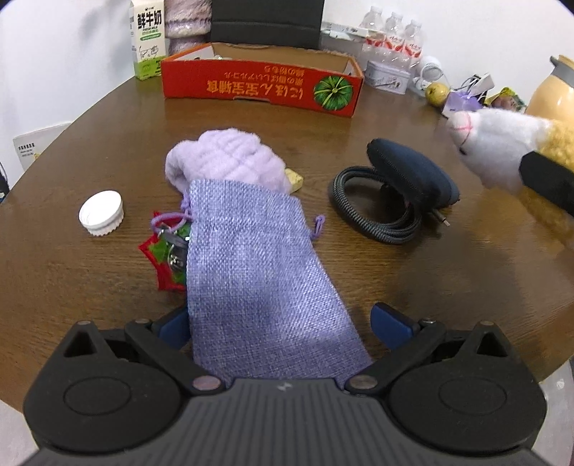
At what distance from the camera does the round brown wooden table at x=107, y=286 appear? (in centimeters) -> 15cm
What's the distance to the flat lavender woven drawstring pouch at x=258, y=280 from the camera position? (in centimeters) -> 15cm
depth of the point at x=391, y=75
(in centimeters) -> 53cm
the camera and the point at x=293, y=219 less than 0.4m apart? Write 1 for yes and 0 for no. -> 1
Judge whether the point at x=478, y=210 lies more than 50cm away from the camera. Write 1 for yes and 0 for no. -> 0
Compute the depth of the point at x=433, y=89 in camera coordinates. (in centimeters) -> 53cm
